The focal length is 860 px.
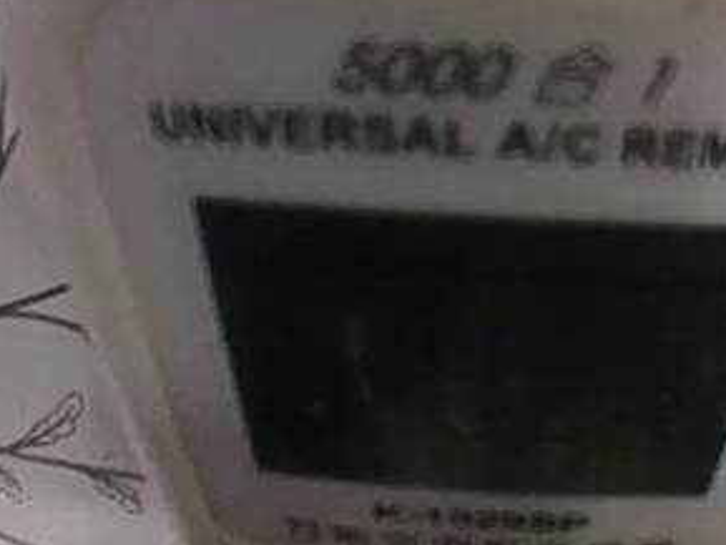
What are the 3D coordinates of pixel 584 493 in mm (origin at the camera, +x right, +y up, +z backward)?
(14, -14, -52)

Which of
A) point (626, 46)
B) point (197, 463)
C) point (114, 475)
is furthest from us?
point (114, 475)

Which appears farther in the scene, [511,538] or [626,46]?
[511,538]

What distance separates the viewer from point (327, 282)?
0.043 metres

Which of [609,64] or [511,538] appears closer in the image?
[609,64]

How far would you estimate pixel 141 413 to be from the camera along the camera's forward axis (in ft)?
0.176

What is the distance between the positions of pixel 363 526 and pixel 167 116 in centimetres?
3.2

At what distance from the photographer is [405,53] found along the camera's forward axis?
0.113ft

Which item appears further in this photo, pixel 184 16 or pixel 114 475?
pixel 114 475

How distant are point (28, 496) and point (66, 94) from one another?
0.392 ft

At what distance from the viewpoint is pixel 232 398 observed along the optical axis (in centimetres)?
5.0

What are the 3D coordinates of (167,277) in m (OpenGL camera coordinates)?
(-0.010, 0.000, -0.045)

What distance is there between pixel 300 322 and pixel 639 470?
23 mm

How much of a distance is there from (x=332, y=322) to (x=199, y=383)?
0.033 ft

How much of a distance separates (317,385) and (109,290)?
1.3 centimetres

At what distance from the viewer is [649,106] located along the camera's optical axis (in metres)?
0.034

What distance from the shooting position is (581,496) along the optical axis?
5.2 centimetres

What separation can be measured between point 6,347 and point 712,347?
0.398 feet

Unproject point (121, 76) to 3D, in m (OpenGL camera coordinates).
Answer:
(-0.011, 0.009, -0.037)

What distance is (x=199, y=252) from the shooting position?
43mm

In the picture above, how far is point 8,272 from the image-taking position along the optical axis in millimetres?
134

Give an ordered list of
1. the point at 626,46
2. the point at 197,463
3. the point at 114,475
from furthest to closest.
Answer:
the point at 114,475, the point at 197,463, the point at 626,46

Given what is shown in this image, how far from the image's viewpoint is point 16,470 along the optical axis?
13.9 centimetres
